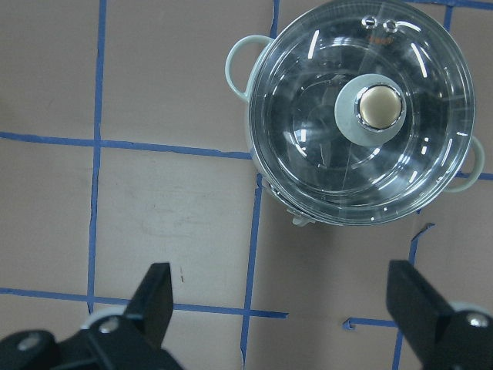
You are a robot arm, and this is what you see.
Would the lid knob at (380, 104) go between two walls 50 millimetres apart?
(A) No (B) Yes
B
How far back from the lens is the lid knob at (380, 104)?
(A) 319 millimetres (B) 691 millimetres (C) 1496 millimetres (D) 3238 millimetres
A
